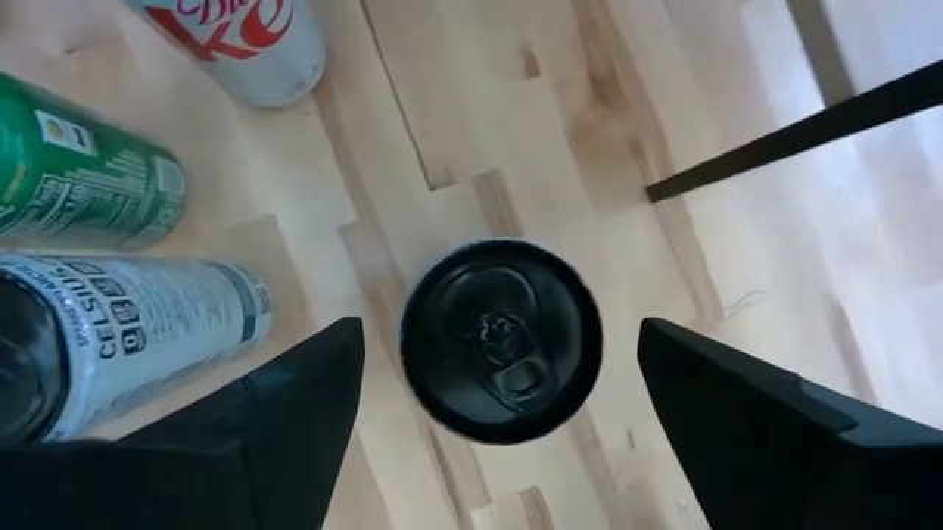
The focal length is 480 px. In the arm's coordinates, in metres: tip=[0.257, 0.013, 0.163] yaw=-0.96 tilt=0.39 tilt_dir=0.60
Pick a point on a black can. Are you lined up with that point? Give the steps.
Black can: pixel (501, 342)
Where the gripper would land: (509, 333)
Error right in the picture ~ -0.001 m
Error up in the picture ~ -0.002 m
Picture right, in the arm's axes = (cos(yaw), sin(yaw)) = (cos(-0.96), sin(-0.96)) = (0.574, -0.819)
Picture up, in the arm's axes = (-sin(yaw), cos(yaw)) = (0.819, 0.574)
Move = error right * picture right + error up * picture up = -0.001 * (0.574, -0.819) + (-0.002) * (0.819, 0.574) = (-0.002, 0.000) m
New position = tip + move = (0.257, 0.013) + (-0.002, 0.000) = (0.255, 0.013) m
Length of the move = sqrt((-0.002)**2 + 0.000**2) = 0.002 m
Lined up (within 0.02 m)? 0.002 < 0.02, so yes
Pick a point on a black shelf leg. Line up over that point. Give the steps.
Black shelf leg: pixel (797, 140)
Where the gripper would land: (509, 333)
Error right in the picture ~ 0.106 m
Error up in the picture ~ 0.062 m
Picture right, in the arm's axes = (cos(yaw), sin(yaw)) = (cos(-0.96), sin(-0.96)) = (0.574, -0.819)
Picture up, in the arm's axes = (-sin(yaw), cos(yaw)) = (0.819, 0.574)
Move = error right * picture right + error up * picture up = 0.106 * (0.574, -0.819) + 0.062 * (0.819, 0.574) = (0.112, -0.051) m
New position = tip + move = (0.257, 0.013) + (0.112, -0.051) = (0.369, -0.038) m
Length of the move = sqrt(0.112**2 + (-0.051)**2) = 0.123 m
Already lined up (within 0.02 m)? 0.123 >= 0.02, so no
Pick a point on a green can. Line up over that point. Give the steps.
Green can: pixel (81, 168)
Where the gripper would land: (509, 333)
Error right in the picture ~ -0.159 m
Error up in the picture ~ 0.057 m
Picture right, in the arm's axes = (cos(yaw), sin(yaw)) = (cos(-0.96), sin(-0.96)) = (0.574, -0.819)
Picture up, in the arm's axes = (-sin(yaw), cos(yaw)) = (0.819, 0.574)
Move = error right * picture right + error up * picture up = -0.159 * (0.574, -0.819) + 0.057 * (0.819, 0.574) = (-0.045, 0.163) m
New position = tip + move = (0.257, 0.013) + (-0.045, 0.163) = (0.212, 0.176) m
Length of the move = sqrt((-0.045)**2 + 0.163**2) = 0.169 m
Already lined up (within 0.02 m)? 0.169 >= 0.02, so no
